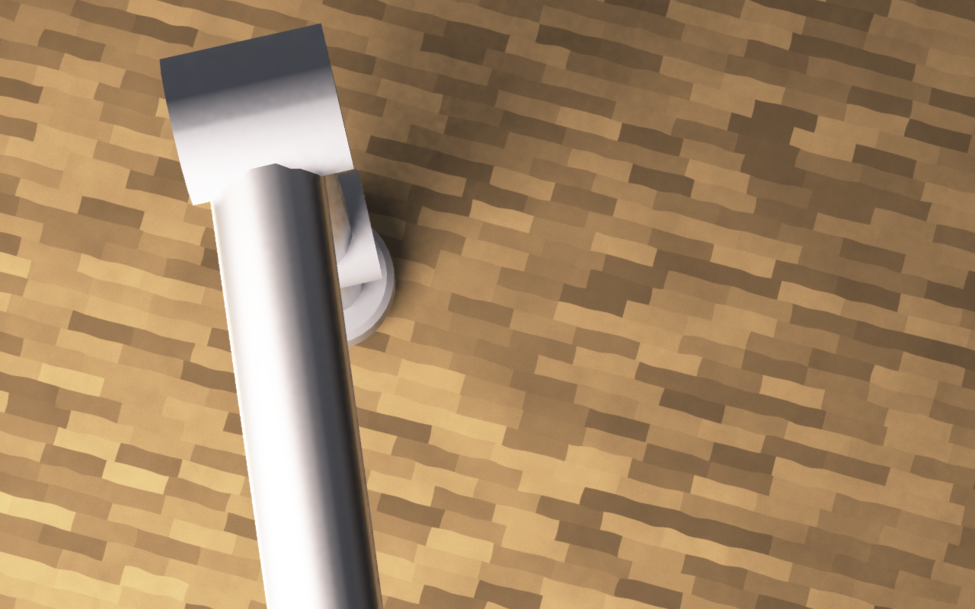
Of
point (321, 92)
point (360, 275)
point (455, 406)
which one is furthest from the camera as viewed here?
point (455, 406)

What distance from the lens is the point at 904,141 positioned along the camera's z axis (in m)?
1.831

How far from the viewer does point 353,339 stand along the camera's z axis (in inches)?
70.39

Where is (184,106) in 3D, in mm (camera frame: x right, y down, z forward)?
(-118, -77, 1199)

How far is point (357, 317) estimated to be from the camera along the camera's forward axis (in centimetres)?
178.3

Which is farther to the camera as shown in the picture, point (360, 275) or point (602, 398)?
point (602, 398)

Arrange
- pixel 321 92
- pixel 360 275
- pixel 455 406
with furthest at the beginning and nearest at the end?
1. pixel 455 406
2. pixel 360 275
3. pixel 321 92

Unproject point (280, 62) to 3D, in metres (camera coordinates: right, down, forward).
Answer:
(-0.081, -0.095, 1.204)

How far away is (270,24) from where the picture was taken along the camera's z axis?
6.046 ft

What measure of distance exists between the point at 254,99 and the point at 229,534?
64.1 centimetres

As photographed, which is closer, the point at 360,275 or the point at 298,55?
the point at 298,55

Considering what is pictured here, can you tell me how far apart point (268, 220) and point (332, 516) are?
122 mm

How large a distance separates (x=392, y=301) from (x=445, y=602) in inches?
7.05

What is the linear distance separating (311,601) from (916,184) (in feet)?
2.317

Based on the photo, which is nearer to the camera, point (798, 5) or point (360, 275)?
point (360, 275)

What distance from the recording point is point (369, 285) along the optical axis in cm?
178.5

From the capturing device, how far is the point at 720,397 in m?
1.810

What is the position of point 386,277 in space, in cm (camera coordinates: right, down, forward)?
(-5.9, -1.6, 178.6)

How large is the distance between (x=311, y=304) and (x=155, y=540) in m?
0.610

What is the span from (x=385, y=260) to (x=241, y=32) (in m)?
0.172

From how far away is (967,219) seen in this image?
1.825m

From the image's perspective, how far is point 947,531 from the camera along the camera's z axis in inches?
70.82

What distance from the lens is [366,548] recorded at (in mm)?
1241
